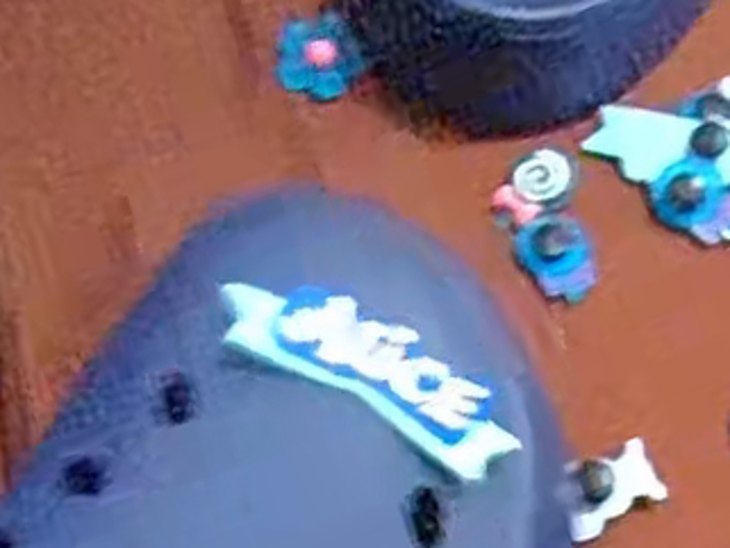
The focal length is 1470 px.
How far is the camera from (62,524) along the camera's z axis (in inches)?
10.56

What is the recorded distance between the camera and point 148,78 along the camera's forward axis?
16.74 inches

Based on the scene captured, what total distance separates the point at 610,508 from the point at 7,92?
20.5 cm

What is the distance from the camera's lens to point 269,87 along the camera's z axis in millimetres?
424

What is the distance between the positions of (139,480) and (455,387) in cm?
6.7

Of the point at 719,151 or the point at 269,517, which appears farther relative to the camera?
the point at 719,151

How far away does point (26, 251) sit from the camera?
1.288ft

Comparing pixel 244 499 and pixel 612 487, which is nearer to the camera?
pixel 244 499

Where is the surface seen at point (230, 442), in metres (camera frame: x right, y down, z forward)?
(-0.026, 0.033, 0.287)

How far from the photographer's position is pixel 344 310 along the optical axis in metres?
0.303

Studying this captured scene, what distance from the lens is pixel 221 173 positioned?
0.410 meters

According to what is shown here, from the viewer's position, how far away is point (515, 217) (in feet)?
1.306

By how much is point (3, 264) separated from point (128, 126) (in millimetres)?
56

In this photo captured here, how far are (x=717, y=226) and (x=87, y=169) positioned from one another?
173 mm

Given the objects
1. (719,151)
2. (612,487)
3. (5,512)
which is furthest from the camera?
(719,151)

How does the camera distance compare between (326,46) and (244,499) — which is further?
(326,46)

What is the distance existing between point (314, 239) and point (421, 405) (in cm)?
4.8

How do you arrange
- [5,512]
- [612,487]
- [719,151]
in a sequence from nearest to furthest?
[5,512], [612,487], [719,151]

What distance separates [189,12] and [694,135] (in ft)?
0.491

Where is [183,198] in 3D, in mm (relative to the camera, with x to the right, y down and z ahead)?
(-50, -21, 406)

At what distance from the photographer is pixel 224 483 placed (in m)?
0.283

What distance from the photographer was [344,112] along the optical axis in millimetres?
420

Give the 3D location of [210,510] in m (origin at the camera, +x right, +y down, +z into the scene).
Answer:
(-0.030, 0.045, 0.280)
